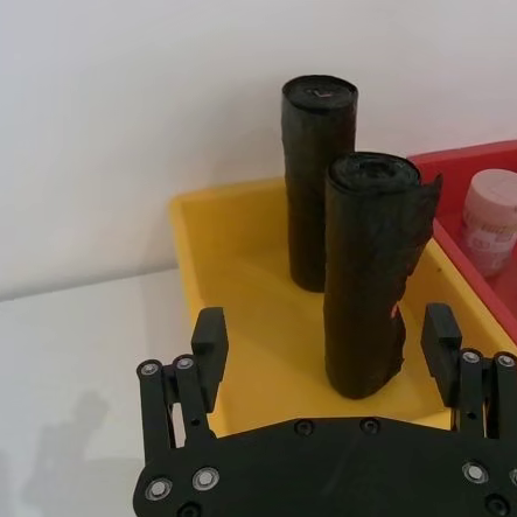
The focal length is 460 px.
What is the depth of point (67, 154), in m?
0.298
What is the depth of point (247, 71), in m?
0.310
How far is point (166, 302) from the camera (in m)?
0.369
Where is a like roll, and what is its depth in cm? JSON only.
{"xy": [313, 176], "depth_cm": 29.3}
